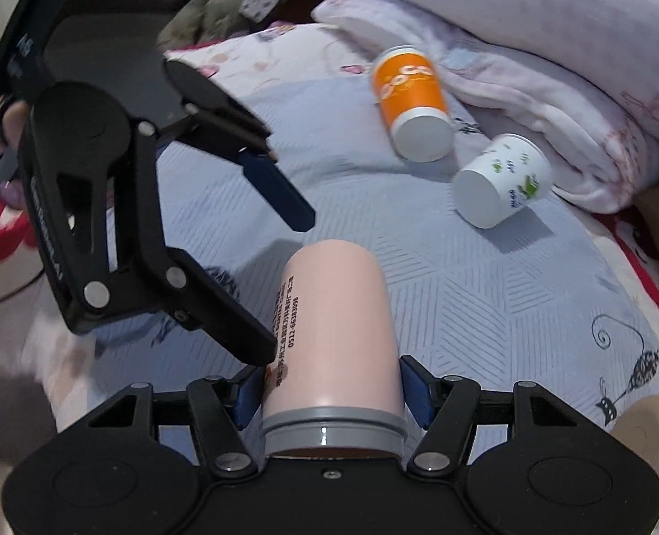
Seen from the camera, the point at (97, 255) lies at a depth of 7.6 cm.
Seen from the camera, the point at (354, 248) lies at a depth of 15.5 cm.
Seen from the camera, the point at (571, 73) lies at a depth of 26.9 cm.
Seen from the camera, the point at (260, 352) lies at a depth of 11.2 cm.
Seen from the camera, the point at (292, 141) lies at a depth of 32.4 cm.
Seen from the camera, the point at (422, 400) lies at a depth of 10.0 cm.
